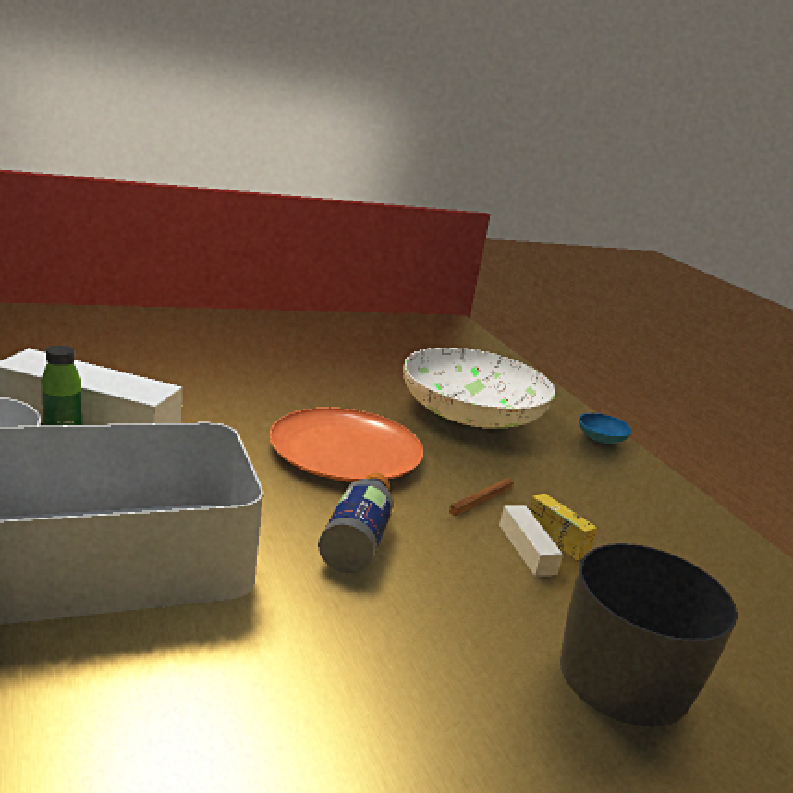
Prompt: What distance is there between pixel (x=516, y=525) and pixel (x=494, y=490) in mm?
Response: 105 millimetres

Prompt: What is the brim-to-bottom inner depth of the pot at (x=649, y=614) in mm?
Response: 101 millimetres

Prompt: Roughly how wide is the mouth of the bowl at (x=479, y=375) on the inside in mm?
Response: 230 millimetres

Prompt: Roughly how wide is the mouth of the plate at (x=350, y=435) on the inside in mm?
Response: 200 millimetres

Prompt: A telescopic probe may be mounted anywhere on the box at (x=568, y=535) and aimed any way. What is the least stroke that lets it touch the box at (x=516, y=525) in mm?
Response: 7 millimetres

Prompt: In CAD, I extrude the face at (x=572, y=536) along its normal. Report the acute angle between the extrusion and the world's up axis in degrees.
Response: 89 degrees

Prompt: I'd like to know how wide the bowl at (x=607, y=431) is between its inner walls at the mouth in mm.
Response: 78 millimetres

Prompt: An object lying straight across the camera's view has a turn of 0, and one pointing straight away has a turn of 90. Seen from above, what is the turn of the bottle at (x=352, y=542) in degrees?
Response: 78 degrees

